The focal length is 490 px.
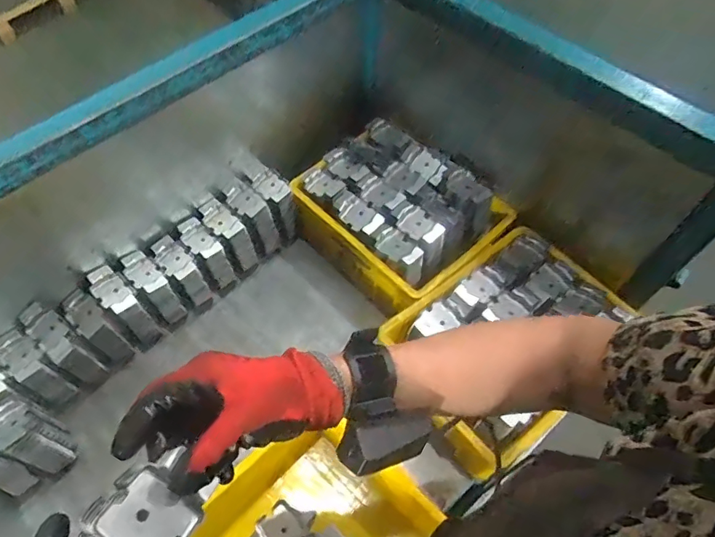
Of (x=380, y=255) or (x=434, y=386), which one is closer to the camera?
(x=434, y=386)

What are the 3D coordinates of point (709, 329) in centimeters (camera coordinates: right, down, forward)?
(20.0, 3.5, 29.1)

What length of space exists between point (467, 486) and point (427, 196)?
0.485 meters

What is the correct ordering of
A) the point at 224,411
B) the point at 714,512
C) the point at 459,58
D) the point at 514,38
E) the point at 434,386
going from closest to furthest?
the point at 714,512 < the point at 224,411 < the point at 434,386 < the point at 514,38 < the point at 459,58

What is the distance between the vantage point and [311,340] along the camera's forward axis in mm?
867

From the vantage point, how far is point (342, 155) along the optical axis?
92.2 cm

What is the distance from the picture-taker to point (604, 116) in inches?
26.38

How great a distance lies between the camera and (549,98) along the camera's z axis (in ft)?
2.366

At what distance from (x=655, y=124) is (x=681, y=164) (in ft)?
0.215

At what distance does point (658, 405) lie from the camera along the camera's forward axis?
0.971ft

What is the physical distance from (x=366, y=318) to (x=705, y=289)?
1.650ft

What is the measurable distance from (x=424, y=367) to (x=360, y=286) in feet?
1.817

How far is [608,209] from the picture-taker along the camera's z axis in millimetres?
779

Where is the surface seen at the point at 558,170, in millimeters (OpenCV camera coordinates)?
(308, -148, 787)

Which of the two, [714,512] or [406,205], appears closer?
[714,512]

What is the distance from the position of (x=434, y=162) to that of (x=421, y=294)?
0.279 metres

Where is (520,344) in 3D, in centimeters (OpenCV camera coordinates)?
(12.8, 6.1, 39.1)

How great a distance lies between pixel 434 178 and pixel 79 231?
2.039 ft

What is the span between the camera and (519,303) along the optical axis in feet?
2.543

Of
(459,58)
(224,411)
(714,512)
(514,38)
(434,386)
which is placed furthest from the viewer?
(459,58)

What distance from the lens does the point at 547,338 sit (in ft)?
1.286

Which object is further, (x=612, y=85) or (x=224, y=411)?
(x=612, y=85)

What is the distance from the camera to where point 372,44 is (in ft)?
2.944
